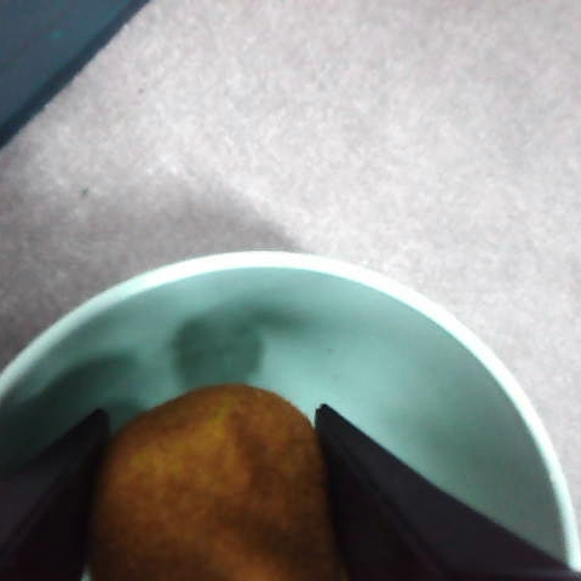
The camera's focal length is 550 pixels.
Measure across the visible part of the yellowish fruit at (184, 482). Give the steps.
True span ≈ 4.2 cm
Edge pixels: (98, 482), (324, 482)
Span in the image = 324 − 98 = 226 px
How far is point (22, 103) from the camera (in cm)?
15.3
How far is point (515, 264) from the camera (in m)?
0.177
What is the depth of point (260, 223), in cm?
16.5
